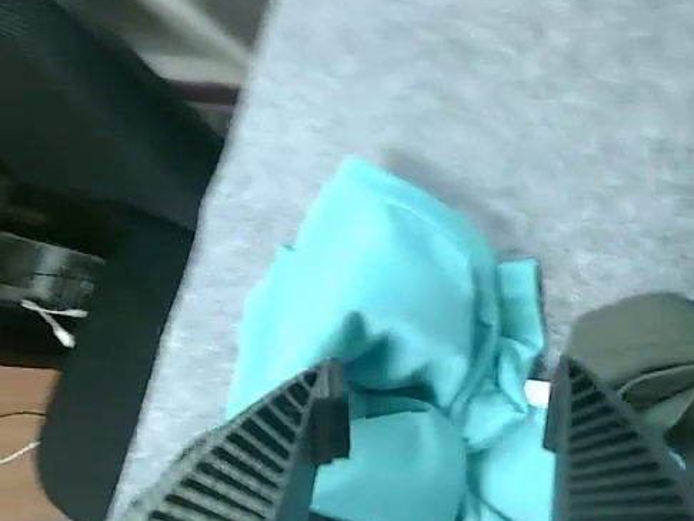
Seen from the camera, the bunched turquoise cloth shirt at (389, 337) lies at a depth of 24 centimeters.
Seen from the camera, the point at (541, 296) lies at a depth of 28 centimeters.
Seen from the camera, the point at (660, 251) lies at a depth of 25 centimeters.
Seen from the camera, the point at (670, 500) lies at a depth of 9 centimeters.
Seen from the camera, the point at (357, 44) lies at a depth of 37 centimeters.
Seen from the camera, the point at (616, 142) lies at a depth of 27 centimeters.
